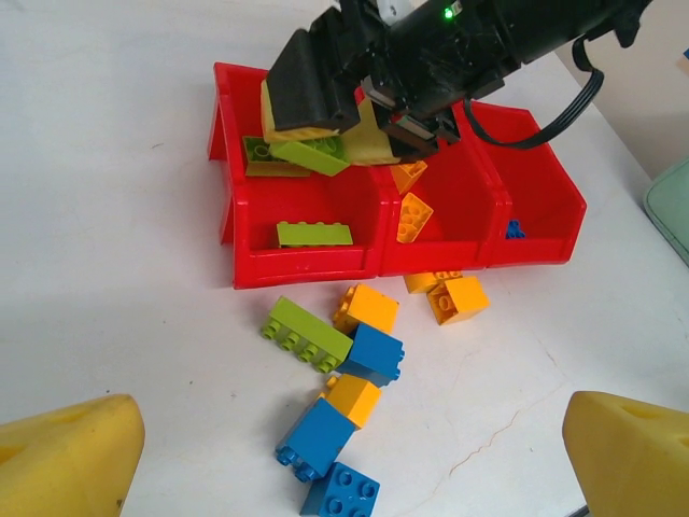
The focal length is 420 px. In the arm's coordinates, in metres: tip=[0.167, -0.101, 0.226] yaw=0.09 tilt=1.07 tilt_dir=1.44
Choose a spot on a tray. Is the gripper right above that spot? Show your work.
Tray: pixel (313, 266)
Going straight down, the gripper lands at: (222, 490)
Offset right in the image ≈ 0.041 m
Offset up in the image ≈ 0.150 m
Image right, in the arm's axes = (cos(yaw), sin(yaw)) = (cos(0.09), sin(0.09)) = (0.996, 0.090)
Image up, in the arm's axes = (-sin(yaw), cos(yaw)) = (-0.090, 0.996)
Move = offset right × image right + offset up × image up = 0.041 × (0.996, 0.090) + 0.150 × (-0.090, 0.996) = (0.027, 0.153) m
Goal = tip + move = (0.167, -0.101) + (0.027, 0.153) = (0.194, 0.052) m
Distance to move = √(0.027² + 0.153²) = 0.155 m
Lined up (within 0.02 m)? 0.155 ≥ 0.02, so no
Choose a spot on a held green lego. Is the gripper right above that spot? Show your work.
Held green lego: pixel (314, 154)
Going straight down, the gripper lands at: (222, 490)
Offset right in the image ≈ 0.019 m
Offset up in the image ≈ 0.199 m
Image right, in the arm's axes = (cos(yaw), sin(yaw)) = (cos(0.09), sin(0.09)) = (0.996, 0.090)
Image up, in the arm's axes = (-sin(yaw), cos(yaw)) = (-0.090, 0.996)
Move = offset right × image right + offset up × image up = 0.019 × (0.996, 0.090) + 0.199 × (-0.090, 0.996) = (0.001, 0.200) m
Goal = tip + move = (0.167, -0.101) + (0.001, 0.200) = (0.168, 0.099) m
Distance to move = √(0.001² + 0.200²) = 0.200 m
Lined up (within 0.02 m)? 0.200 ≥ 0.02, so no
